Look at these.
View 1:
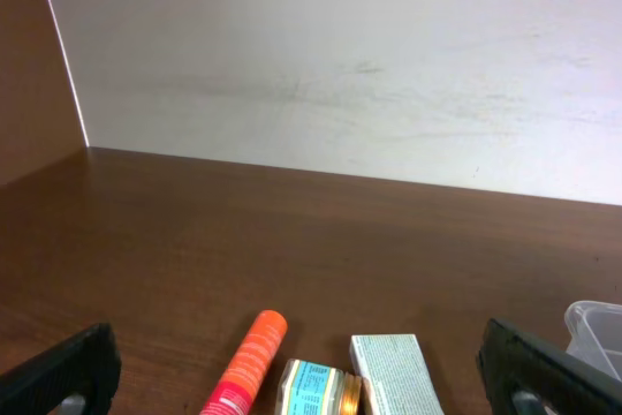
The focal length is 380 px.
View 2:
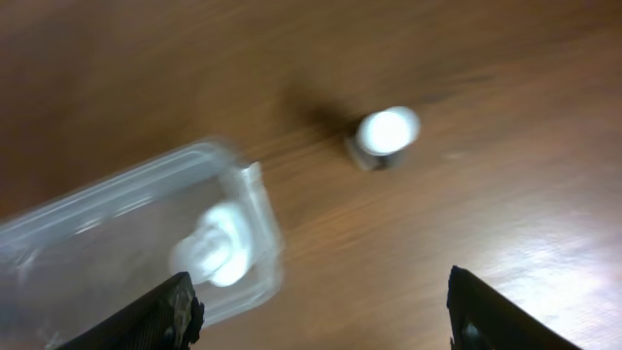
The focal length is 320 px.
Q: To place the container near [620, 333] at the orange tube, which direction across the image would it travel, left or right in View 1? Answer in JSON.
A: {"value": "left"}
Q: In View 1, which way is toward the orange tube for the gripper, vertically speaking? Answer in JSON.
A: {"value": "down"}
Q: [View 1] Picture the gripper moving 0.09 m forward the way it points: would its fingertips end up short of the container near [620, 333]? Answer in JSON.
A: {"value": true}
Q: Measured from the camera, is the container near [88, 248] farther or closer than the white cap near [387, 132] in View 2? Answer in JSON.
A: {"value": "farther"}
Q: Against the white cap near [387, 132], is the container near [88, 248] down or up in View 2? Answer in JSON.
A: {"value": "down"}
